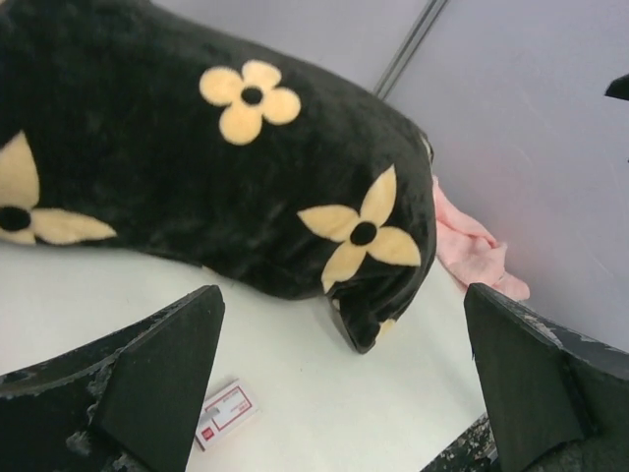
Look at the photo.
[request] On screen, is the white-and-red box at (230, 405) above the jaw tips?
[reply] No.
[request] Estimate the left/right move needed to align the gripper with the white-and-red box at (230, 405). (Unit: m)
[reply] Something like 0.122 m to the left.
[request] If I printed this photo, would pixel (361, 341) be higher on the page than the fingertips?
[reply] No.
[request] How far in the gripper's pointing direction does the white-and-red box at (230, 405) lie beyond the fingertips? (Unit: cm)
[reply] 6.7 cm along the approach axis.
